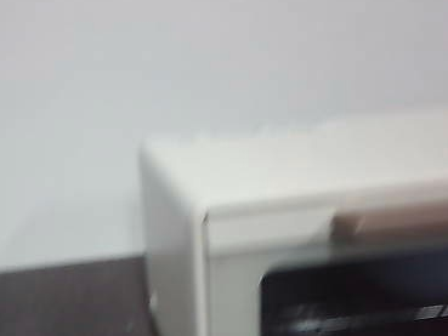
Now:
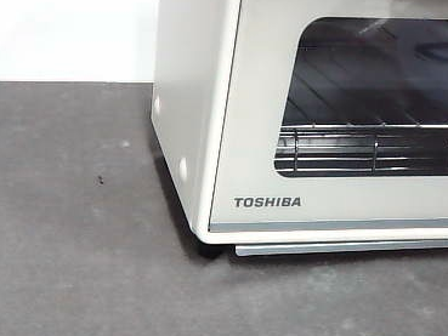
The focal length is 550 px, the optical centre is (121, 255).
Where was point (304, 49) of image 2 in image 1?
[267, 284]
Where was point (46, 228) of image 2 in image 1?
out of view
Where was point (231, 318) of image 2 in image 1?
out of view
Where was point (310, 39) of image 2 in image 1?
[270, 279]
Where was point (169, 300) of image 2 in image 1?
out of view
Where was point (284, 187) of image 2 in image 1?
out of view
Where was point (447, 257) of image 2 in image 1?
out of view
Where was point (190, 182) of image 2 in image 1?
out of view
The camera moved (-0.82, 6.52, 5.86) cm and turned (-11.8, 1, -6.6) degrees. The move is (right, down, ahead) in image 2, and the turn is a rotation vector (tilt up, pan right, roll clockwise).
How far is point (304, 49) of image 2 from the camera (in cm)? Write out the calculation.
In image 1: (267, 284)
Lens distortion: small
With the camera's turn undone = (267, 284) rotated by (11.8, -1, 6.6) degrees = (260, 187)
Shift in y = 187 - 49 = 138 px
Pixels from centre = 187 - 255 = -68 px
Depth = (focal length × move down - pixels from centre × move ahead) / shift = (550 × 6.52 - (-68) × 5.86) / 138 = (3586 - (-398.48)) / 138 = 3984.48 / 138 = 28.9 cm
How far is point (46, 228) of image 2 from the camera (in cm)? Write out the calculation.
In image 1: out of view, so can't triangulate
Estimated depth ≈ 40.9 cm
